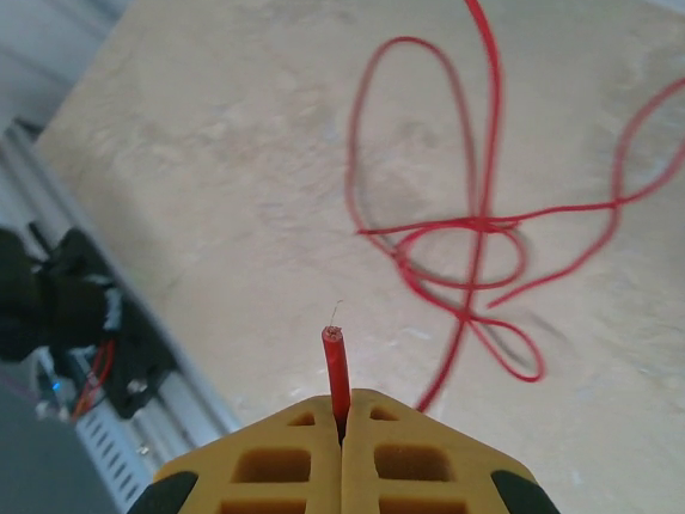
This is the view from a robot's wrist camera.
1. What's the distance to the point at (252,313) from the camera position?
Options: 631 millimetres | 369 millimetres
369 millimetres
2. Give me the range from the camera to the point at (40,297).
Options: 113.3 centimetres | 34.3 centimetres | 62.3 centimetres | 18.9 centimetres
34.3 centimetres
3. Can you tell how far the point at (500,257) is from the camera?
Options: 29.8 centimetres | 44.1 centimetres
29.8 centimetres
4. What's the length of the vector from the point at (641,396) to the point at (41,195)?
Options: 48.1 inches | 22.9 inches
22.9 inches
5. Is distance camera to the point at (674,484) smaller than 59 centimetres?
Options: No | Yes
Yes
